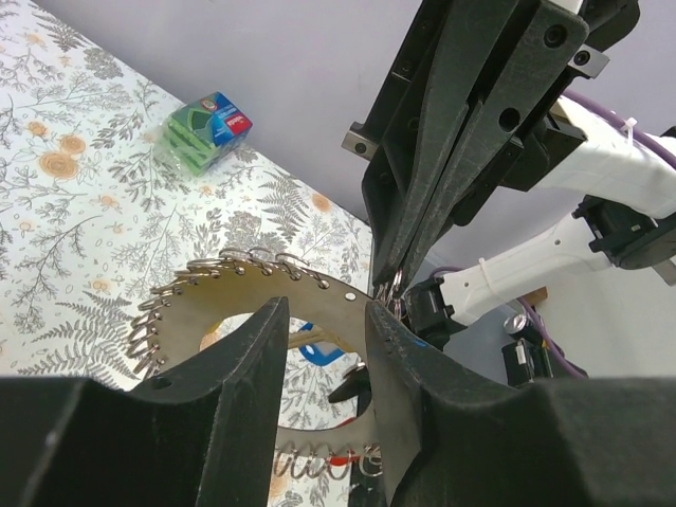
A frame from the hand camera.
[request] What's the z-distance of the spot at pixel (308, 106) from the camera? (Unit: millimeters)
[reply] Looks like 701 mm.
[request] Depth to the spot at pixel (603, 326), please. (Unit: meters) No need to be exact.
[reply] 2.37 m from the camera.
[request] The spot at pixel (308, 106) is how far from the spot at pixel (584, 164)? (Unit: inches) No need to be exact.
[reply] Around 19 in, point to point.
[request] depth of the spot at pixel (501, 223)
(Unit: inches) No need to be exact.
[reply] Somewhere near 33 in.
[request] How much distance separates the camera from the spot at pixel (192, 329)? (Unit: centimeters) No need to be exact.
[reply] That's 18 cm.
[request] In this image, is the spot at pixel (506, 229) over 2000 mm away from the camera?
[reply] No
